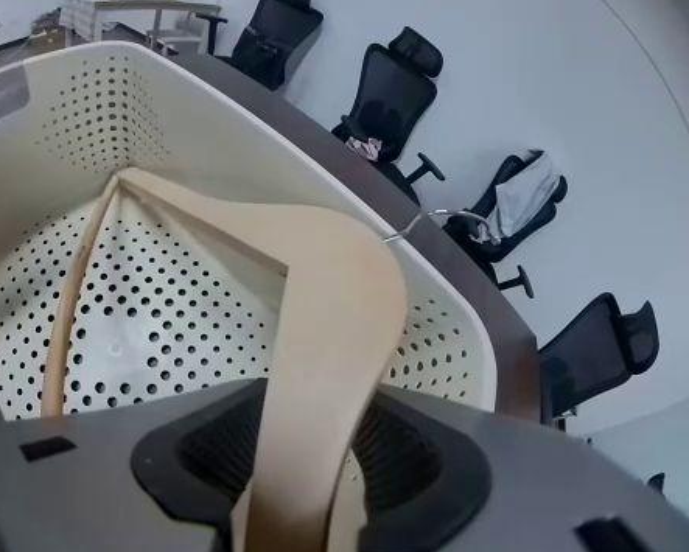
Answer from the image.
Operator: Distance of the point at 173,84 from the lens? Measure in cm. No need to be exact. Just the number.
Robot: 11
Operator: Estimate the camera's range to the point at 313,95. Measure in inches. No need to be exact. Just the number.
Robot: 59
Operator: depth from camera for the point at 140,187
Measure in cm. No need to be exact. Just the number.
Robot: 15
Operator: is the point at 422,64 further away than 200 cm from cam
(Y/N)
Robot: N.
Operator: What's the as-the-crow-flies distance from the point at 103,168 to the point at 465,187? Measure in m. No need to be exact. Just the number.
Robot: 1.74
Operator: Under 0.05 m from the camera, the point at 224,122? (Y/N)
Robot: N.
